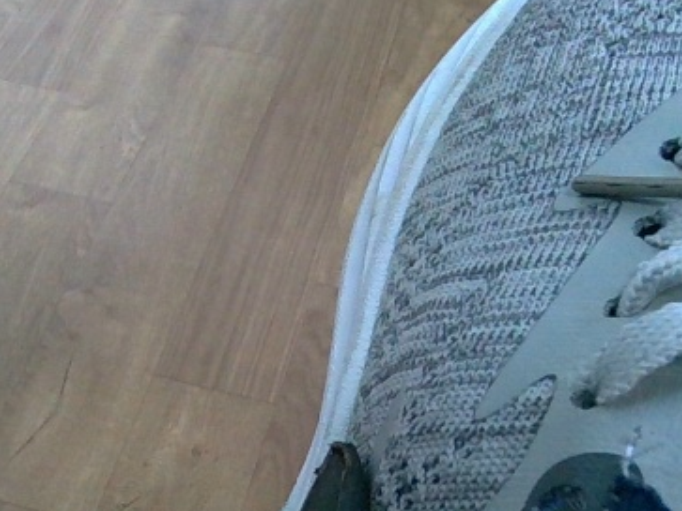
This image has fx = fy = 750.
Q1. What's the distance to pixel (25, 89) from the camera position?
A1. Depth: 833 mm.

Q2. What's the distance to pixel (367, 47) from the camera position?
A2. Depth: 875 mm.

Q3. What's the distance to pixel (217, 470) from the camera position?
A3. Depth: 602 mm.

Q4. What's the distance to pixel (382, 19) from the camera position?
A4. Depth: 898 mm.

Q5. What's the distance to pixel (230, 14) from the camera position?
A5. Depth: 896 mm.

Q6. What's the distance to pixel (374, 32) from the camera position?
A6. Depth: 887 mm.

